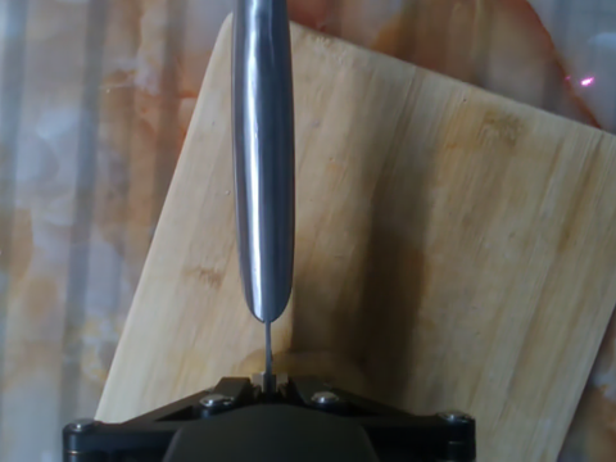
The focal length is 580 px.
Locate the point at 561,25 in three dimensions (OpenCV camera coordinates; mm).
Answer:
(133, -108, 312)

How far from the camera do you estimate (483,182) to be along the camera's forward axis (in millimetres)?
298

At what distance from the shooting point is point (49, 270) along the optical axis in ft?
0.98

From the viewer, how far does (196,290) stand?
288mm

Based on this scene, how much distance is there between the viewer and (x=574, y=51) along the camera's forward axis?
314 millimetres

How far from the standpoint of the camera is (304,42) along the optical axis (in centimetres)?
28.3

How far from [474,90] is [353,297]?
120mm

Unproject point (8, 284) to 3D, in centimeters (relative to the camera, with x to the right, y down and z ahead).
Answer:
(-15.6, 2.8, 29.7)

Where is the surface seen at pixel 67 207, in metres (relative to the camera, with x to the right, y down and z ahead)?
(-0.125, -0.012, 0.296)

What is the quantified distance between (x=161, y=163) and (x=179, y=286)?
0.214ft

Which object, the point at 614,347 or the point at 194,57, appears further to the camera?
the point at 614,347

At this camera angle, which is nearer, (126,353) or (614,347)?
(126,353)

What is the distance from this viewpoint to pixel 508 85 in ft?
1.02

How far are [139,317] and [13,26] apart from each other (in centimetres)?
16.0

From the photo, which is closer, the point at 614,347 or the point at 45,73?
the point at 45,73

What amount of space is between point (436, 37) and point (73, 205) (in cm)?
20.9

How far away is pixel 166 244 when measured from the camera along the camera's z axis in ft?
0.93

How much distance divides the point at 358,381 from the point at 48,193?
0.617 ft

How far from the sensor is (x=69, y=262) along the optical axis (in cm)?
29.9

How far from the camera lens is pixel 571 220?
304mm

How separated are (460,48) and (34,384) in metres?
0.29
